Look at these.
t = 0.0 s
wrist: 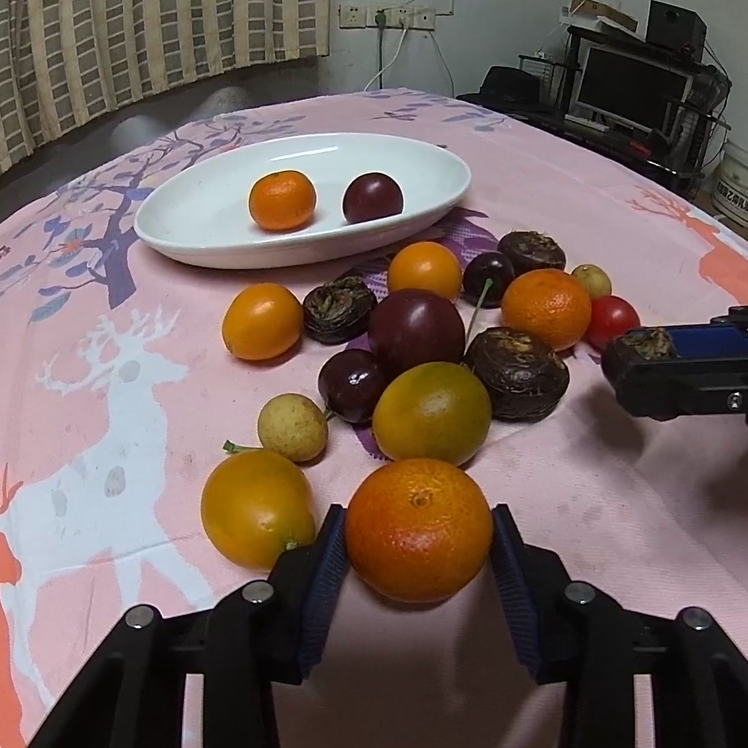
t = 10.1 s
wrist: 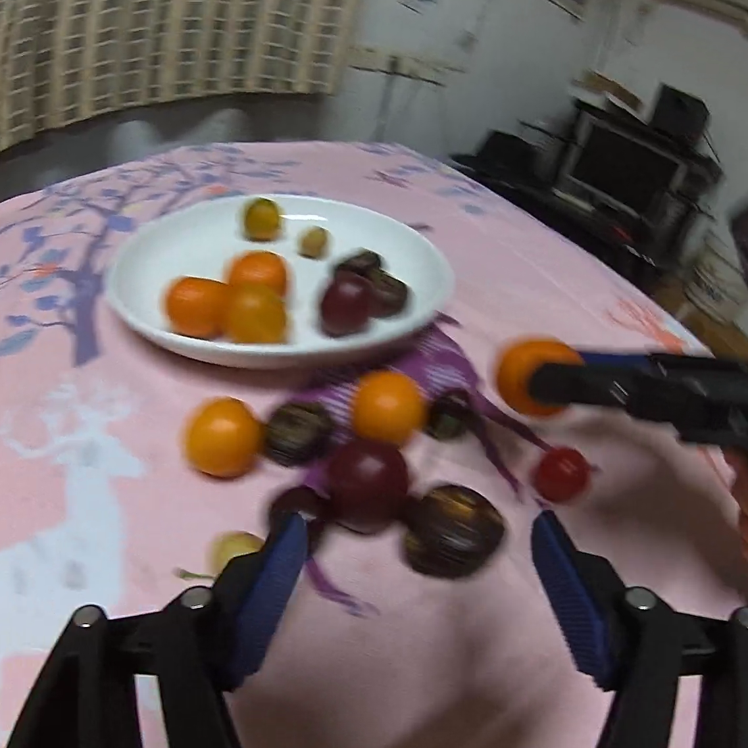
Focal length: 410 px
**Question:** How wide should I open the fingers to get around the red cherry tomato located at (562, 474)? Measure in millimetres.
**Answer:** 31

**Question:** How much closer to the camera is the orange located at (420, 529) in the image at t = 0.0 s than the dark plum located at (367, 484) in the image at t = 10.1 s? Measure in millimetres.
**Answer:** 54

